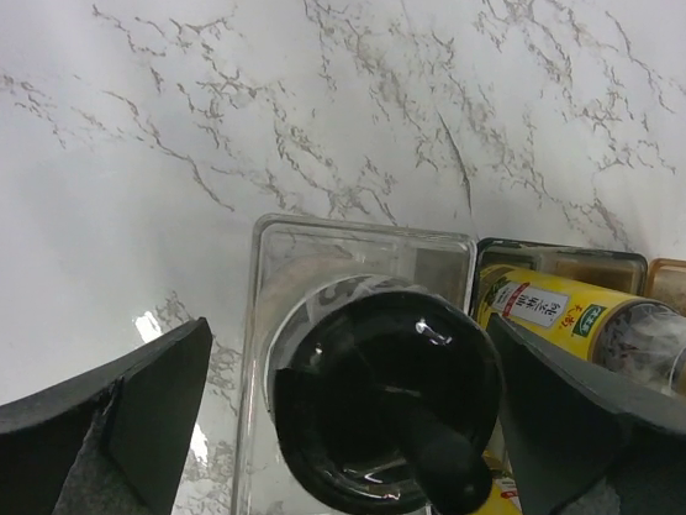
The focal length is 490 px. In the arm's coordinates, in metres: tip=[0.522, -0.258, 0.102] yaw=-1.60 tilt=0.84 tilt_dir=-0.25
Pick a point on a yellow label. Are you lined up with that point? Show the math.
Yellow label: at (568, 310)
Going straight down, the gripper lands at: (345, 328)
Error right in the picture ≈ 0.077 m
Error up in the picture ≈ 0.003 m
Picture right, in the arm's axes = (cos(yaw), sin(yaw)) = (cos(-1.60), sin(-1.60)) = (-0.029, -1.000)
Picture up, in the arm's axes = (-sin(yaw), cos(yaw)) = (1.000, -0.029)
Move = error right * picture right + error up * picture up = 0.077 * (-0.029, -1.000) + 0.003 * (1.000, -0.029) = (0.001, -0.077) m
Goal = tip + move = (0.522, -0.258) + (0.001, -0.077) = (0.523, -0.335) m
Distance to move = sqrt(0.001^2 + (-0.077)^2) = 0.077 m
Lined up (within 0.02 m)? 0.077 >= 0.02, so no
